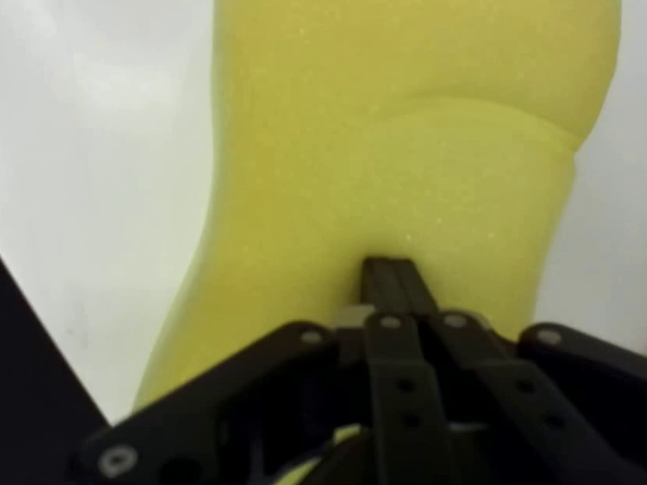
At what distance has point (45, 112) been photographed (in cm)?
20.9

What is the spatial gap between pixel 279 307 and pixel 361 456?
0.086 meters

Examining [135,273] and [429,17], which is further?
[135,273]

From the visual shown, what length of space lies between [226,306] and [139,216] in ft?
0.221

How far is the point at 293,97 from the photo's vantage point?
168mm

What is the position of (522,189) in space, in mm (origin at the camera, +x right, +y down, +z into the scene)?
(58, -16, 171)

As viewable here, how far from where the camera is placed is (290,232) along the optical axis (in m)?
0.170

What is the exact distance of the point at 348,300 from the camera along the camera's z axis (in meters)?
0.171

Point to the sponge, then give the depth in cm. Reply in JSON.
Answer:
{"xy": [412, 55], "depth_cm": 16.7}

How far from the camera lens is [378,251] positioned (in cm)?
17.0

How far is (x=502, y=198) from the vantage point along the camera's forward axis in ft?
0.560

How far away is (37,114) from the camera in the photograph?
208 millimetres

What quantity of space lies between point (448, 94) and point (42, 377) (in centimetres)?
46.1

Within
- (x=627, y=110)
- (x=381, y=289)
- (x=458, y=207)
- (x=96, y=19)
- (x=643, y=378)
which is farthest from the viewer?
(x=627, y=110)

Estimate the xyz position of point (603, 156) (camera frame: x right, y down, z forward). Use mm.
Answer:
(120, -37, 253)

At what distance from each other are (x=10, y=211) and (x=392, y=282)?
0.489 feet

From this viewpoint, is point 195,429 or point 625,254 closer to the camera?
point 195,429

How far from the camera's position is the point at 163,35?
0.215m
